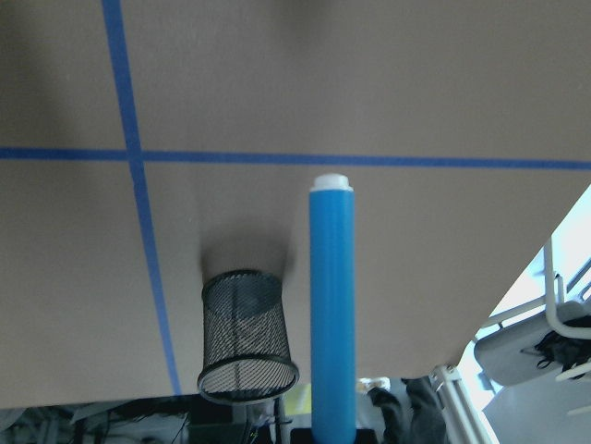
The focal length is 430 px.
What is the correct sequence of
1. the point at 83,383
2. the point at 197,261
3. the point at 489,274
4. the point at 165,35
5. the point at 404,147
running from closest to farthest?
the point at 165,35
the point at 404,147
the point at 197,261
the point at 489,274
the point at 83,383

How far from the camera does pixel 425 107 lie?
0.315 meters

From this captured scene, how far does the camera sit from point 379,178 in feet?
1.176

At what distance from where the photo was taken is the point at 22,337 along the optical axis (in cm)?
44.3

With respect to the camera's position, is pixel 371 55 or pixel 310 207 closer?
pixel 310 207

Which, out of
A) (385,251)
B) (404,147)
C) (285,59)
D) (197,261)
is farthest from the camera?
(385,251)

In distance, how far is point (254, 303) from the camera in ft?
1.331

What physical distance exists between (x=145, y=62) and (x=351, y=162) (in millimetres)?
167

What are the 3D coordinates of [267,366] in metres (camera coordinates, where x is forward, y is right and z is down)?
(0.418, -0.028, 0.143)

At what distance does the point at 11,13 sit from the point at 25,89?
46 millimetres

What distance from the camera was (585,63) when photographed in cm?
30.8

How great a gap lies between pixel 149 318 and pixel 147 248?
0.112 meters

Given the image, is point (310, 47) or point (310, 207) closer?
point (310, 207)

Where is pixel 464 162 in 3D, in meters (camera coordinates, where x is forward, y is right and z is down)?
(0.359, 0.143, -0.049)

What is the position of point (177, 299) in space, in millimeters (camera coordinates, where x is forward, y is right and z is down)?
(437, -121, 81)

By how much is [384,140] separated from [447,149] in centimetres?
5.6

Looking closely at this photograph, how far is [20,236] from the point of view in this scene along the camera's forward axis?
34.6 cm

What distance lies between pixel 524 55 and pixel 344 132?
0.440 ft

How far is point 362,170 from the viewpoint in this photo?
34.9 centimetres

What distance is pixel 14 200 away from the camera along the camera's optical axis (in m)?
0.320

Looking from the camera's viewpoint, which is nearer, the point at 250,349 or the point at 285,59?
the point at 285,59

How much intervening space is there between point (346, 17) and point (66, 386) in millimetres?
526

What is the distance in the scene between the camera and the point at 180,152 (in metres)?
0.312
